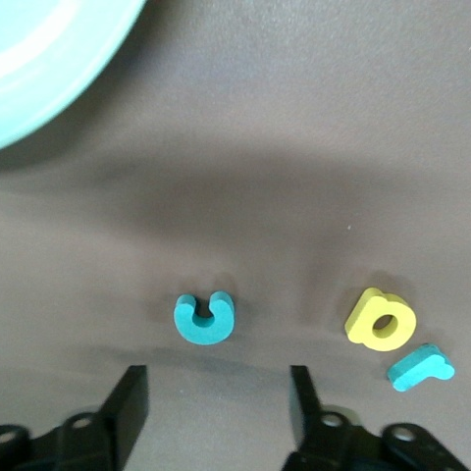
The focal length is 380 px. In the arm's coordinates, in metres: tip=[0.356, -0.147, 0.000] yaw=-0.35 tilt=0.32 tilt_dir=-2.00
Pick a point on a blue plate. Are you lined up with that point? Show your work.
Blue plate: pixel (8, 63)
Going straight down, the gripper lands at: (219, 369)
Error right in the picture ~ -0.062 m
Error up in the picture ~ 0.127 m
Picture right, in the arm's axes = (cos(yaw), sin(yaw)) = (cos(-0.35), sin(-0.35)) = (0.939, -0.343)
Picture up, in the arm's axes = (-sin(yaw), cos(yaw)) = (0.343, 0.939)
Move = error right * picture right + error up * picture up = -0.062 * (0.939, -0.343) + 0.127 * (0.343, 0.939) = (-0.015, 0.141) m
New position = tip + move = (0.356, -0.147) + (-0.015, 0.141) = (0.341, -0.006) m
Length of the move = sqrt((-0.015)**2 + 0.141**2) = 0.142 m
Lined up (within 0.02 m)? 0.142 >= 0.02, so no
